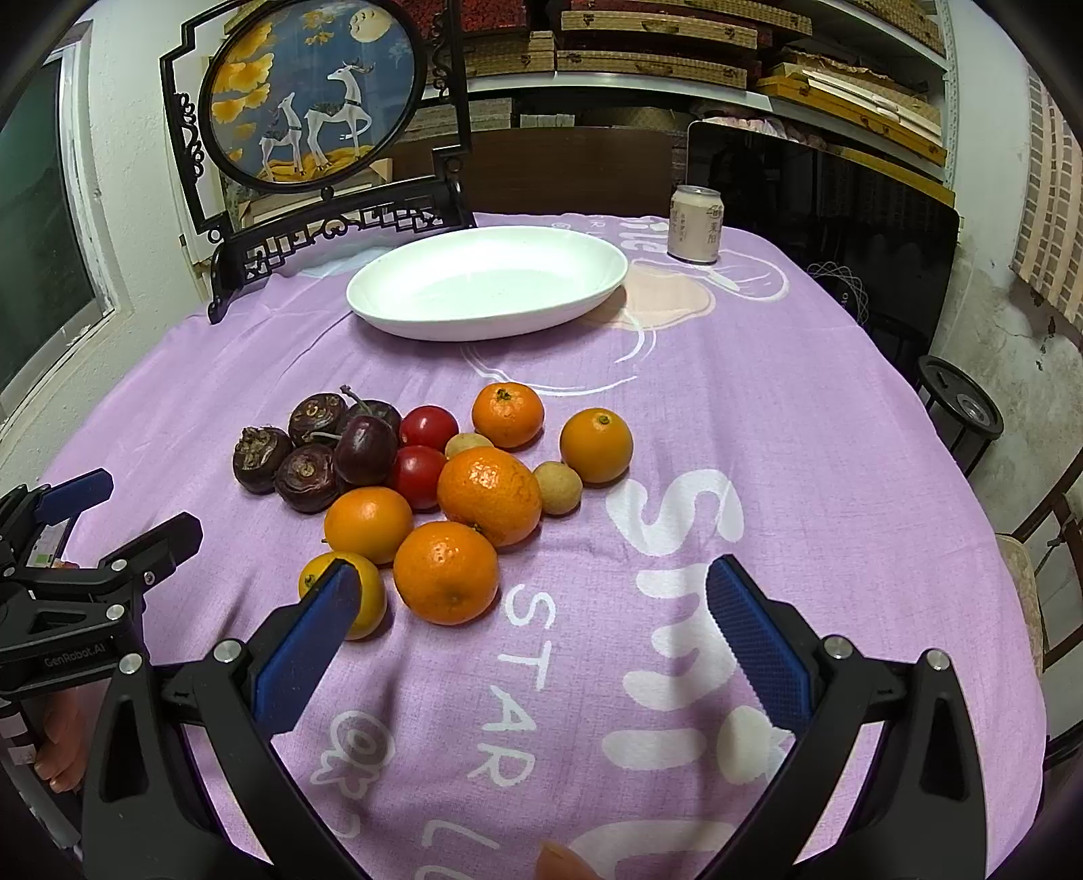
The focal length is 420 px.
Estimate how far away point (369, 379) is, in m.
0.283
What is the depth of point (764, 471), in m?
0.202
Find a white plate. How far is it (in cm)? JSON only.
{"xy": [491, 282], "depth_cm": 38.8}
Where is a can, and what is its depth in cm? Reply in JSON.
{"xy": [697, 206], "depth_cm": 39.1}
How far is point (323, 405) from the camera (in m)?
0.229
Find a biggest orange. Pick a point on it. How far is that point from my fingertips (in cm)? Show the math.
Where the fingertips would meet: at (540, 556), depth ≈ 12.9 cm
Biggest orange: at (487, 490), depth ≈ 15.9 cm
Ahead = object depth − fingertip depth = 15.9 − 12.9 = 3.0 cm
Right of the fingertips ≈ -2.0 cm
Down from the fingertips ≈ -1.8 cm
Total distance = √(ahead² + right² + down²) = √(3.0² + (-2.0)² + (-1.8)²) = 4.0 cm
